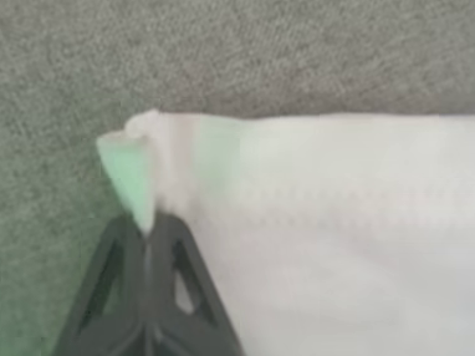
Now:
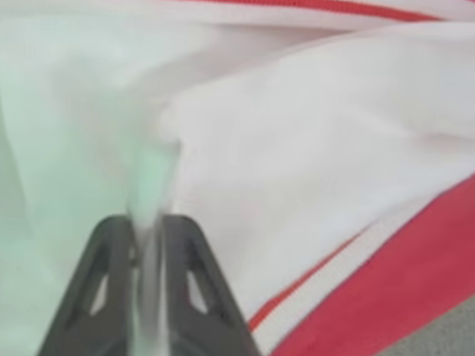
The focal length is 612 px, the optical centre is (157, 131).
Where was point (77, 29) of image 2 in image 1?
out of view
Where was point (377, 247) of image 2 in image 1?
out of view
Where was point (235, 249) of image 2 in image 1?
out of view
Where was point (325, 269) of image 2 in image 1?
out of view
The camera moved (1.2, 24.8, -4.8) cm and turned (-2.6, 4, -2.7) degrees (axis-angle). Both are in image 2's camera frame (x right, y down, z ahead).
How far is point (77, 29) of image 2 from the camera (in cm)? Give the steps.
Same point in image 1: out of view, so can't triangulate
Depth by eye ≈ 13.7 cm
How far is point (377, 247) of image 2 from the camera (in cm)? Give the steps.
Same point in image 1: out of view, so can't triangulate
Depth by eye ≈ 18.5 cm
